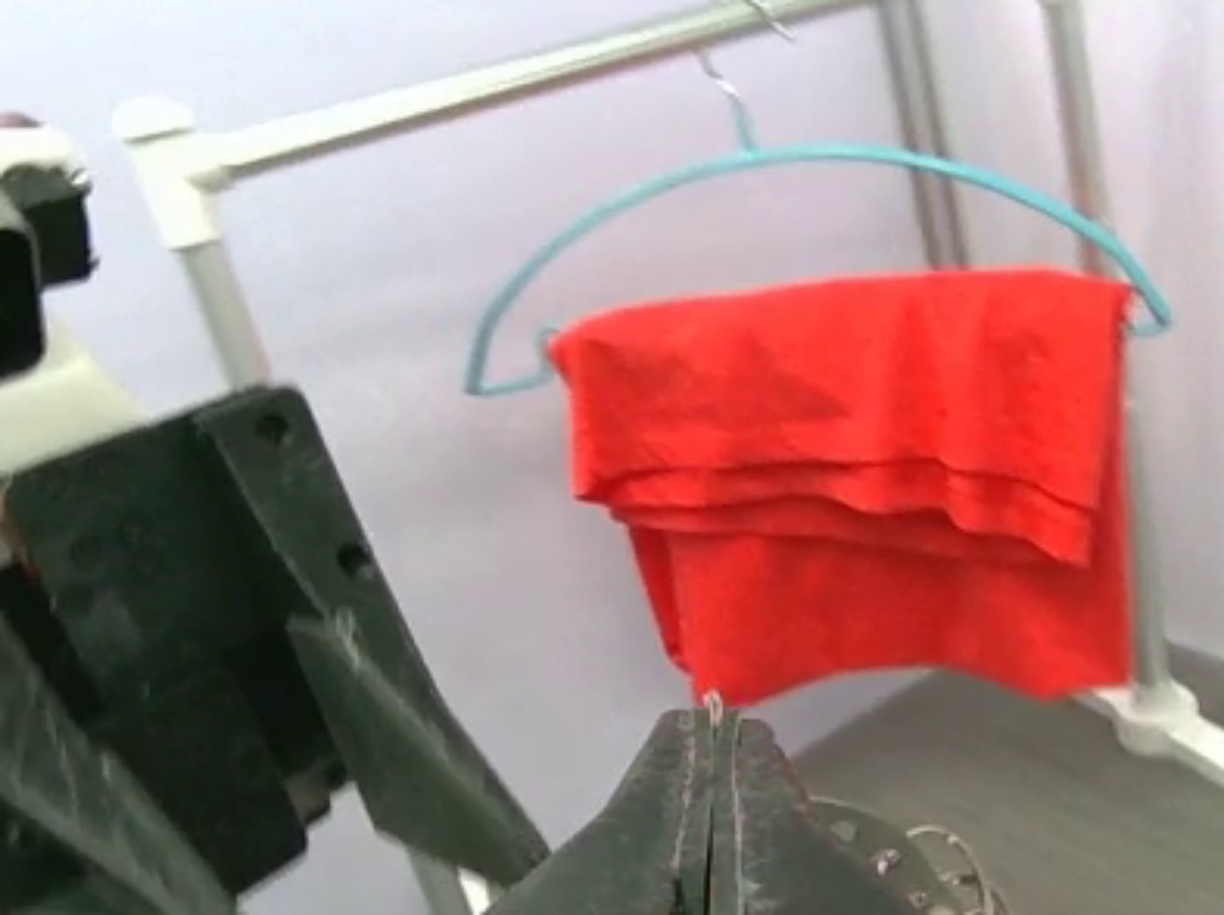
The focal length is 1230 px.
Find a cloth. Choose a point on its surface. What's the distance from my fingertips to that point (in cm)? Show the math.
Where the fingertips would meet: at (712, 742), depth ≈ 14.9 cm
Cloth: at (861, 474), depth ≈ 68.4 cm
Forward = object depth − fingertip depth = 68.4 − 14.9 = 53.5 cm
Right of the fingertips ≈ 7.5 cm
Down from the fingertips ≈ -8.6 cm
Straight-line distance = √(forward² + right² + down²) = √(53.5² + 7.5² + (-8.6)²) = 54.7 cm
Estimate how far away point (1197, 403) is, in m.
0.877
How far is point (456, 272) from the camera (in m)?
0.815
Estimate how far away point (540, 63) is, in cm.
59.1
